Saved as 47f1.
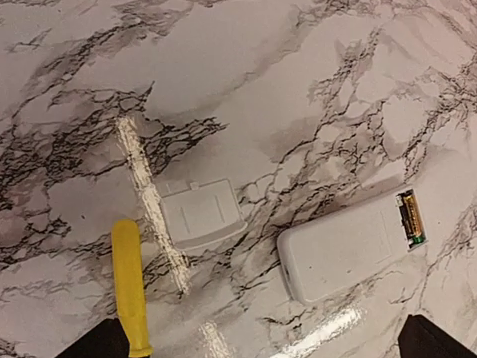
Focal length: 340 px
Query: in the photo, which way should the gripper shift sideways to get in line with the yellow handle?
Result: left
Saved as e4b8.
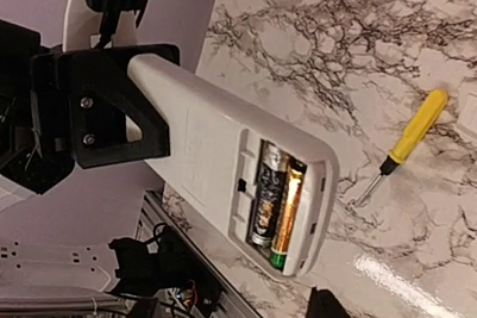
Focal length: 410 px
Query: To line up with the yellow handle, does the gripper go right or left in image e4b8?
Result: right
